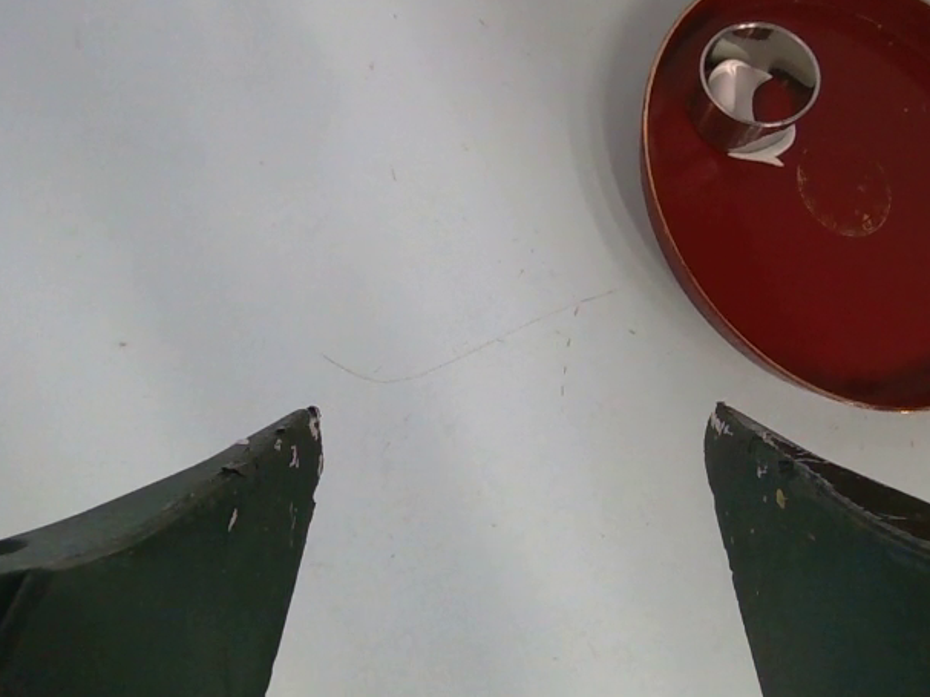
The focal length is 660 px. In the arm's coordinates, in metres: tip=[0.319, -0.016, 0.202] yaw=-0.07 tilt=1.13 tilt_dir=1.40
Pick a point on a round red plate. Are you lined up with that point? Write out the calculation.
Round red plate: at (867, 258)
Going straight down, the gripper lands at: (440, 471)
Offset right in the image ~ 0.269 m
Offset up in the image ~ 0.134 m
Image right, in the arm's axes = (cos(yaw), sin(yaw)) = (cos(-0.07), sin(-0.07)) = (0.998, -0.070)
Image up, in the arm's axes = (-sin(yaw), cos(yaw)) = (0.070, 0.998)
Move = offset right * image right + offset up * image up = 0.269 * (0.998, -0.070) + 0.134 * (0.070, 0.998) = (0.278, 0.115) m
Target = tip + move = (0.319, -0.016) + (0.278, 0.115) = (0.597, 0.099) m
Distance to move = sqrt(0.278**2 + 0.115**2) = 0.301 m
Lined up (within 0.02 m)? 0.301 >= 0.02, so no
